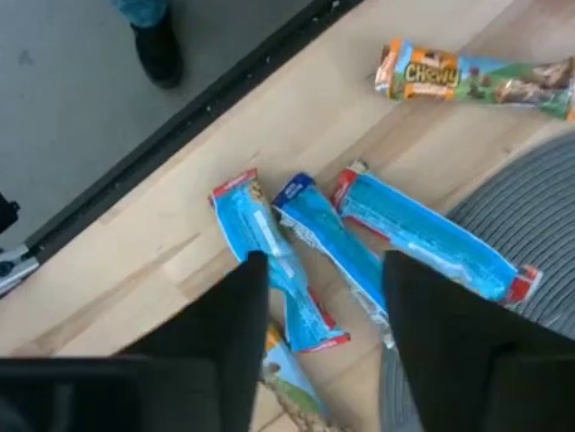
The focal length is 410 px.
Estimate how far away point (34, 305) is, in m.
0.28
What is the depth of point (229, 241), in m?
0.25
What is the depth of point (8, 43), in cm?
115.2
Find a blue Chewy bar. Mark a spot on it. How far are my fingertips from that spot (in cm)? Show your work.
Where the fingertips would meet: pixel (335, 271), depth ≈ 10.9 cm
Blue Chewy bar: pixel (245, 219), depth ≈ 25.2 cm
Forward = object depth - fingertip depth = 25.2 - 10.9 = 14.3 cm
Right of the fingertips ≈ -4.1 cm
Down from the fingertips ≈ -0.7 cm
Distance = √(forward² + right² + down²) = √(14.3² + (-4.1)² + (-0.7)²) = 14.9 cm
